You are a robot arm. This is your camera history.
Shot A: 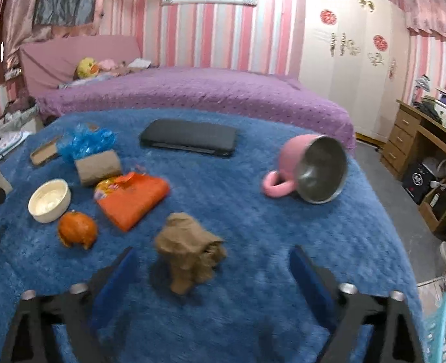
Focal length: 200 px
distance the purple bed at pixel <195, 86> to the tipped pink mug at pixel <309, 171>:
850 mm
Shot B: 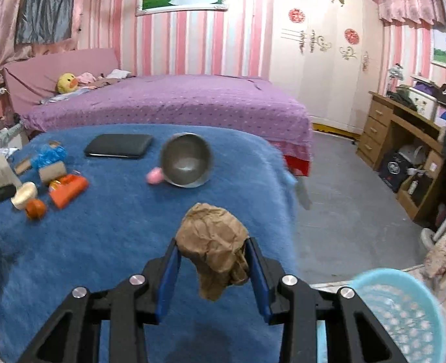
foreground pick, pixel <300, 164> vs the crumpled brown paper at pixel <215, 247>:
the crumpled brown paper at pixel <215, 247>
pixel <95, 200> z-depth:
258 mm
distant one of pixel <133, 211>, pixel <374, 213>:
pixel <374, 213>
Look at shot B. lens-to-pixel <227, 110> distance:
948 mm
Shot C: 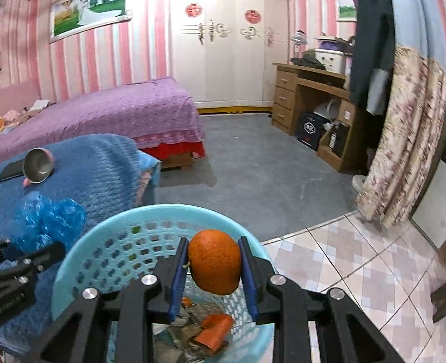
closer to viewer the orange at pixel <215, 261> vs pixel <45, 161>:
the orange at pixel <215, 261>
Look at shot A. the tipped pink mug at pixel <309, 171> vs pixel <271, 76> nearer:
the tipped pink mug at pixel <309, 171>
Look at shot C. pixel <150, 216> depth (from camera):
268 mm
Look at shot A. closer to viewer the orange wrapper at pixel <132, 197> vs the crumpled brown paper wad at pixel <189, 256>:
the crumpled brown paper wad
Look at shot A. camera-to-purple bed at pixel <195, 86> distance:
923 mm
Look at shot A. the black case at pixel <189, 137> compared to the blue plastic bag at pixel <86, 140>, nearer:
the blue plastic bag
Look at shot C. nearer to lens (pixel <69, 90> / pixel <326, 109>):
pixel <326, 109>
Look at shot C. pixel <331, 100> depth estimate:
1470 mm
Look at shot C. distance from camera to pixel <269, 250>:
814 mm
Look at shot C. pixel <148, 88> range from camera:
1498 mm
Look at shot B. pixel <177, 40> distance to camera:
2314 mm
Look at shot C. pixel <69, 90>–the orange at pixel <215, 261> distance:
3410 mm
